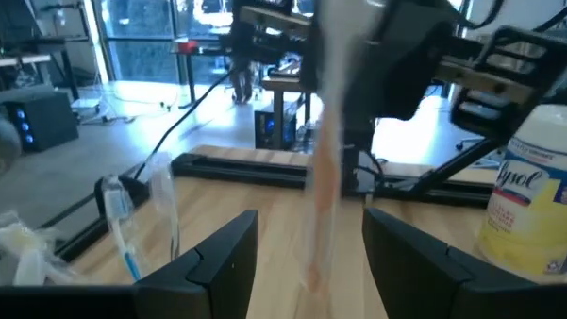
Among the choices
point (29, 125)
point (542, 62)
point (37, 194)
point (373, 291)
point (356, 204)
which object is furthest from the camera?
point (29, 125)

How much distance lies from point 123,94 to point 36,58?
1.648 m

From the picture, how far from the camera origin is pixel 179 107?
4.430m

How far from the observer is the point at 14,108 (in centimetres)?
284.2

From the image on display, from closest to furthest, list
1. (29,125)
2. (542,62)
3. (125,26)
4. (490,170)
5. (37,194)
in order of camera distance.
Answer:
(542,62) → (490,170) → (37,194) → (29,125) → (125,26)

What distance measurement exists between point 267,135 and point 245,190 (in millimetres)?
1888

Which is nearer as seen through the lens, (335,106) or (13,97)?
(335,106)

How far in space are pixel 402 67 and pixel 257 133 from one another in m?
2.413

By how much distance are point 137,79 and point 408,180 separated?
17.532ft

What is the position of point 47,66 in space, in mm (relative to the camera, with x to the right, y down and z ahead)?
(-2670, -1051, 3457)

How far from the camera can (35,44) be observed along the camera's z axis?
3.388 m

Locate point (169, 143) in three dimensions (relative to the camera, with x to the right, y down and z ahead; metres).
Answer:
(-1.159, -0.157, 3.111)

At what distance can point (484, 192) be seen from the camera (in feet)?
1.899

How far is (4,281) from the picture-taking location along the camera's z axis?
20.1 cm

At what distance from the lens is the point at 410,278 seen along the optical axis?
0.074 meters

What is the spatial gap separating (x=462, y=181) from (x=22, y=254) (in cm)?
67.6

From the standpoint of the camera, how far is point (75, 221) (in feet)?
6.338

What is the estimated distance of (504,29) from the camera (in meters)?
0.153

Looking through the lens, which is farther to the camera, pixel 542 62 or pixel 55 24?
pixel 55 24

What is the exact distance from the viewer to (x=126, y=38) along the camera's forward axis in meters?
4.806

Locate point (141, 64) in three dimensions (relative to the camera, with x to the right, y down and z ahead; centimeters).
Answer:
(-228.4, -152.9, 494.2)

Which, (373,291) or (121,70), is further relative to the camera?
(121,70)
